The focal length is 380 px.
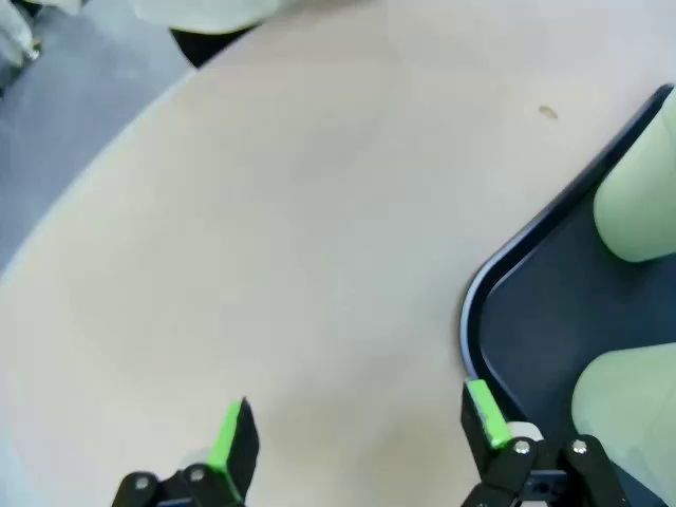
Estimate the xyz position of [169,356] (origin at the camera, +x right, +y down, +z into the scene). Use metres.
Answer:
(-0.125, 0.072, 0.260)

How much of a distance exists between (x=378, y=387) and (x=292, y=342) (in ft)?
0.207

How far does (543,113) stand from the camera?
246 millimetres

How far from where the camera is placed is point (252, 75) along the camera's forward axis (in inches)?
11.71

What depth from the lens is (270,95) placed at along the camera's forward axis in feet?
0.949

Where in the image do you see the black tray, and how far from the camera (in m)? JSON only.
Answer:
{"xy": [477, 306], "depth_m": 0.225}

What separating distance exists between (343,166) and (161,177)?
15.4cm

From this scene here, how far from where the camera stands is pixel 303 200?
0.265 m

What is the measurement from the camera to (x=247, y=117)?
288mm

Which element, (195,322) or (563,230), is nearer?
(563,230)

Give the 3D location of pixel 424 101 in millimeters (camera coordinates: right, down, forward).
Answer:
(64, -116, 264)

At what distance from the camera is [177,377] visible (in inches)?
10.08

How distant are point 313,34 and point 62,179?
1.739 meters

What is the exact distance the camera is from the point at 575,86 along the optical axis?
24.6 centimetres

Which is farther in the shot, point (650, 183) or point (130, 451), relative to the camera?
point (130, 451)

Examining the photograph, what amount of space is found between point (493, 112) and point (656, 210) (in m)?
0.143

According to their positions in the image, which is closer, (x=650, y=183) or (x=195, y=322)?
(x=650, y=183)

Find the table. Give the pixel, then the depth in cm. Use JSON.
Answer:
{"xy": [318, 211], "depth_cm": 26.1}

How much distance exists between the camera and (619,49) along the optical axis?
0.244 meters
